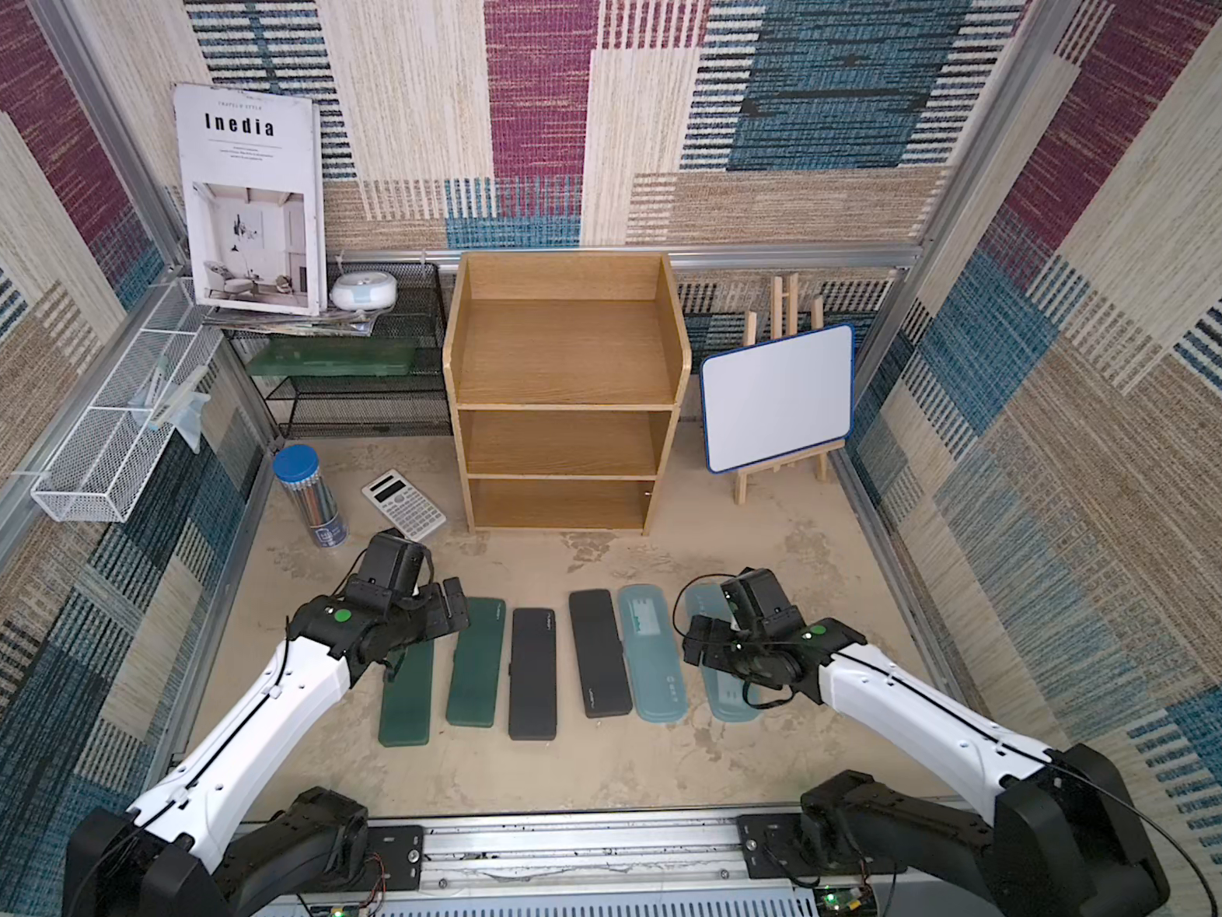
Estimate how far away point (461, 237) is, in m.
0.945
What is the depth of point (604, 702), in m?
0.853
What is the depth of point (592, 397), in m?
0.824
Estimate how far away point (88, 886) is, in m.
0.391
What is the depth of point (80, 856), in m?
0.391
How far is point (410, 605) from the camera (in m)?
0.672
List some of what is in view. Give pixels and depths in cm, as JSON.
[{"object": "black wire rack", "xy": [305, 407], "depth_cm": 120.9}, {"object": "white wire mesh basket", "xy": [99, 467], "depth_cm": 72.0}, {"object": "green tray on rack", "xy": [279, 355], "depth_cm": 100.9}, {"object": "small whiteboard on easel", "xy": [763, 402], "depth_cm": 100.5}, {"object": "white calculator", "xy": [390, 491], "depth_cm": 112.2}, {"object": "blue-lidded pencil tube", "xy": [298, 465], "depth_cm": 90.8}]
